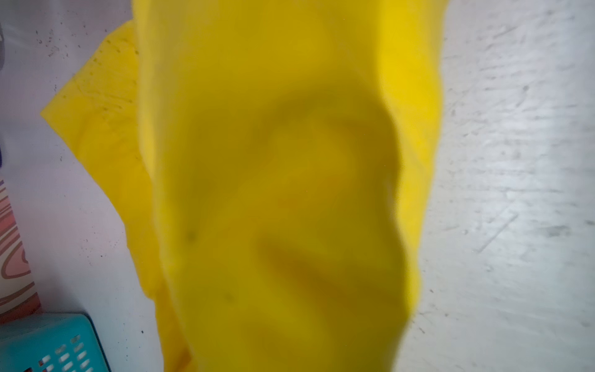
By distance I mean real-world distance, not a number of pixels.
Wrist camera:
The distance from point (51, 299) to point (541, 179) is 22.0 inches.
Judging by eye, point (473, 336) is 3.9 inches from the camera.
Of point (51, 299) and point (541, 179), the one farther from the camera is point (51, 299).
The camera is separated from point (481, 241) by 3.6 inches.
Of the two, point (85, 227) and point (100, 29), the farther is point (85, 227).
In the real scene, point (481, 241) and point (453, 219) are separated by 0.5 inches, point to point.
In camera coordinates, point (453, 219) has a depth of 3.7 inches.
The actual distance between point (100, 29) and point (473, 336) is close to 12.1 inches.
